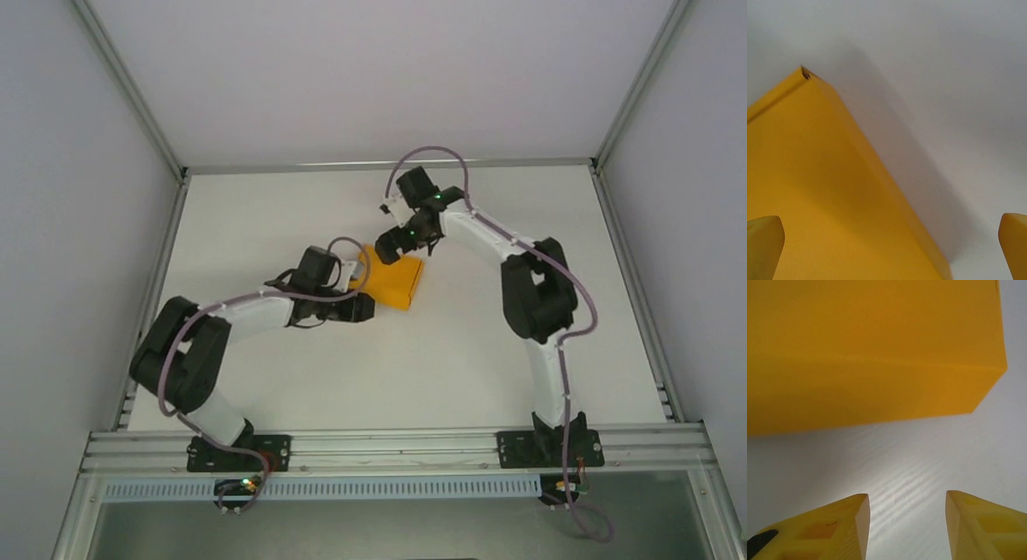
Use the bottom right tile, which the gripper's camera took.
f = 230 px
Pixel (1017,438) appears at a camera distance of 0.205 metres.
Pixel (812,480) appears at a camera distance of 0.114 metres.
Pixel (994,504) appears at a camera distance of 0.074 metres.
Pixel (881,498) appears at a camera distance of 0.133 metres.
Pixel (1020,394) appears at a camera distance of 0.211 metres.
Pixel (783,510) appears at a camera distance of 0.107 metres.
